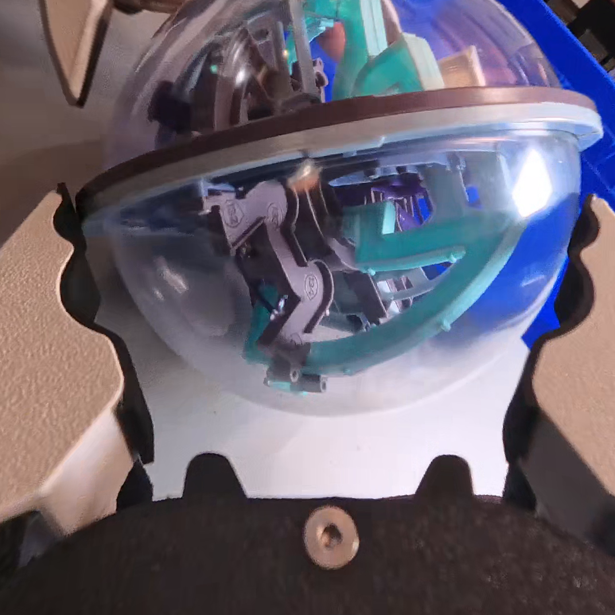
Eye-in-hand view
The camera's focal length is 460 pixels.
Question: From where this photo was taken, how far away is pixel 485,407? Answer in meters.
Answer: 0.271

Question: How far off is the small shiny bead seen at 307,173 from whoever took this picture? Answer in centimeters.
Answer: 9.5

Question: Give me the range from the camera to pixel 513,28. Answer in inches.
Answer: 4.5

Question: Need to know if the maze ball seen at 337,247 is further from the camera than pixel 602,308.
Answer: Yes

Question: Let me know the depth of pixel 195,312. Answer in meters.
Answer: 0.122

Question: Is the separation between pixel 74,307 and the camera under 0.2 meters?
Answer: Yes

